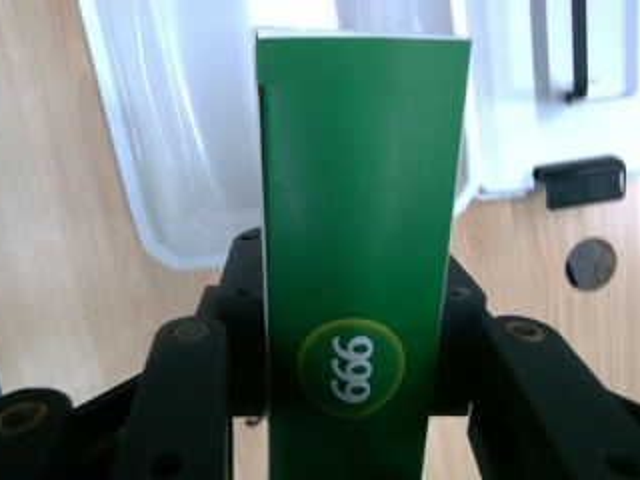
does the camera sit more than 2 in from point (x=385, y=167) yep
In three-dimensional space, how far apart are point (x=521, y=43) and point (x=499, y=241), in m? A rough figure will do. ~0.15 m
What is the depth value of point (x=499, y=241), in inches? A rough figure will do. ~15 in
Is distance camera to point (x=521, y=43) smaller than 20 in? yep
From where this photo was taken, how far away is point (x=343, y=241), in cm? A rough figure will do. ~7 cm
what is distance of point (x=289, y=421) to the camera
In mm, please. ~79 mm
